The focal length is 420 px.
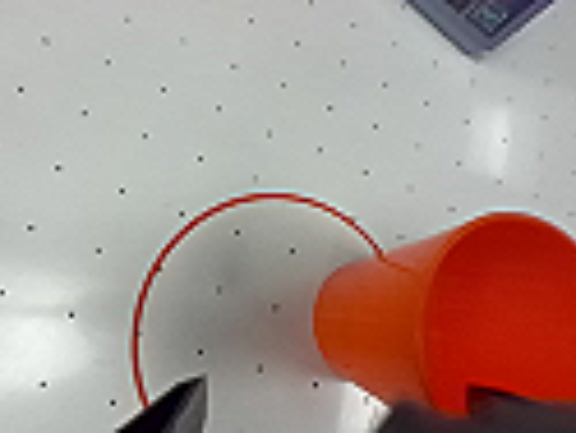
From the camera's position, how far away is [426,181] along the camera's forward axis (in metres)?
0.223

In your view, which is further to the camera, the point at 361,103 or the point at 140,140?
the point at 361,103

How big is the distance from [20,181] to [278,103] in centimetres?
11.8

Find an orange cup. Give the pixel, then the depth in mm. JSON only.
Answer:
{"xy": [481, 315], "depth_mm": 174}

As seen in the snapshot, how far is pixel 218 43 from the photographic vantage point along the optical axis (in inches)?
7.90

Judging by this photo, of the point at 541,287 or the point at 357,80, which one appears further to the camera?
the point at 357,80

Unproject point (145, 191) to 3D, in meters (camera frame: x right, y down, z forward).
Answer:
(-0.061, -0.011, 0.175)

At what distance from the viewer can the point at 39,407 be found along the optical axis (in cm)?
14.7

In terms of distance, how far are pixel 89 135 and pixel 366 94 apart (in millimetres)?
138

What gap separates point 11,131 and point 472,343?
0.673ft

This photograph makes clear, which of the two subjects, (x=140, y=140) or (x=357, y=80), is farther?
(x=357, y=80)

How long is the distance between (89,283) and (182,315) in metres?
0.038

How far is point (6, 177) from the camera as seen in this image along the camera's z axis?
15.9 centimetres

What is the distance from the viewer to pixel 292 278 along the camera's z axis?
0.620 ft

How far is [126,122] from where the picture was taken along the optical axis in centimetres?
17.9

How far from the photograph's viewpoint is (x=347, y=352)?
0.156 m

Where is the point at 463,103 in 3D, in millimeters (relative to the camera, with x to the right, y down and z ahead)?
(99, -64, 242)

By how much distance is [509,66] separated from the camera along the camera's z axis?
259 mm
